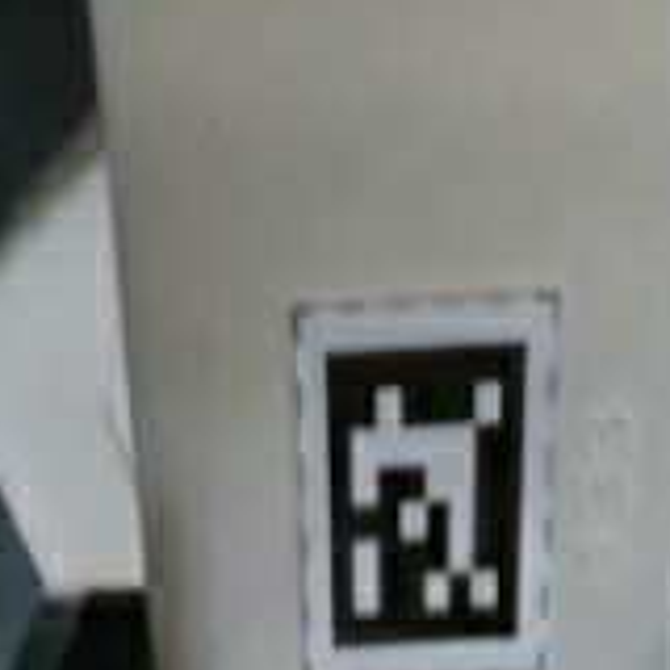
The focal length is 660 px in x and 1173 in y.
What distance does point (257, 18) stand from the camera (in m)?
0.061

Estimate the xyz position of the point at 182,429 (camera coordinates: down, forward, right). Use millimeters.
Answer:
(5, 69, -16)

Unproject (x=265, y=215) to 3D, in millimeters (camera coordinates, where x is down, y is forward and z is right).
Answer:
(-7, 64, -7)

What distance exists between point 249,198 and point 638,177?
0.038 metres

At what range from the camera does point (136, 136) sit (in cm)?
6.3

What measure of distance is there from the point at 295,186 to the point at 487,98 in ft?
0.062

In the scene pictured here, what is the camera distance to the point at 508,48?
6.0 centimetres

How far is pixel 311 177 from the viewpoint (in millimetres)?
63

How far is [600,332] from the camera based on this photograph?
0.065m

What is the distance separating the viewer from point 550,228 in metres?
0.063

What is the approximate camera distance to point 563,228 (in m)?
0.063

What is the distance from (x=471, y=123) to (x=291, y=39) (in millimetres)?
18

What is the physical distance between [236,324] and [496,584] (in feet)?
0.104

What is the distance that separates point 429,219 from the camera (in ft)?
0.209

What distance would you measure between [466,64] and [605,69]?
13mm

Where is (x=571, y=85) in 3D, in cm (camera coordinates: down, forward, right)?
(-1.3, 6.1, 2.2)

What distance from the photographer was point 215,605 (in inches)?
2.86

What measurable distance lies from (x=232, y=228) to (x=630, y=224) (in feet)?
0.127
